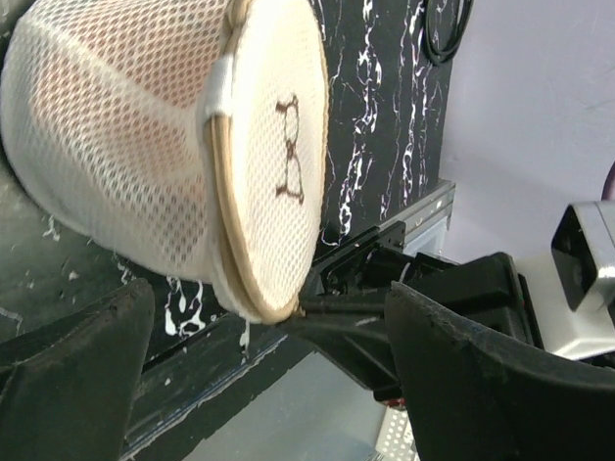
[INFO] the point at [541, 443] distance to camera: 6.5 cm
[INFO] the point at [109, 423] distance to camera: 10.4 cm
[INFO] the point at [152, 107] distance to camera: 18.5 cm
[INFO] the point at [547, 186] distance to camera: 67.0 cm
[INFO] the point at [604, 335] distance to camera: 20.5 cm
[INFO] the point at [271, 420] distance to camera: 50.5 cm
